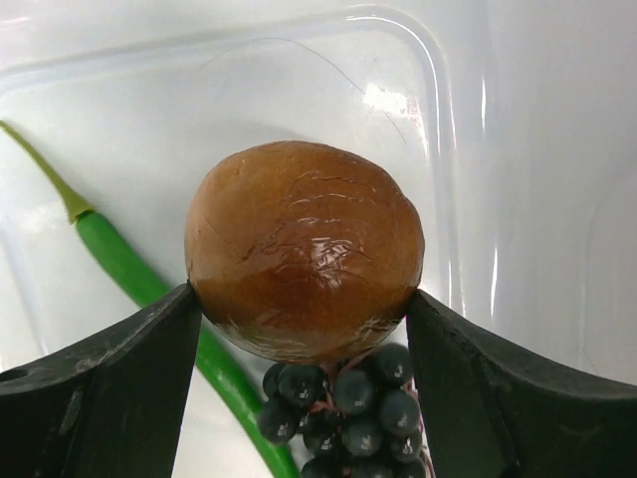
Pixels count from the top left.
[request] Between the brown round food at (306, 241) and the green chili at (124, 266), which is at greater depth? Use a full sentence.
[reply] Of the brown round food at (306, 241) and the green chili at (124, 266), the one with the larger depth is the green chili.
[request] What would you say the width of the brown round food at (306, 241) is? Use a full sentence.
[reply] A gripper closing on the brown round food at (306, 241) needs an opening of about 7.0 cm.
[request] Let me check the distance from the brown round food at (306, 241) to the green chili at (124, 266). Use a full sentence.
[reply] The straight-line distance between the brown round food at (306, 241) and the green chili at (124, 266) is 10.5 cm.
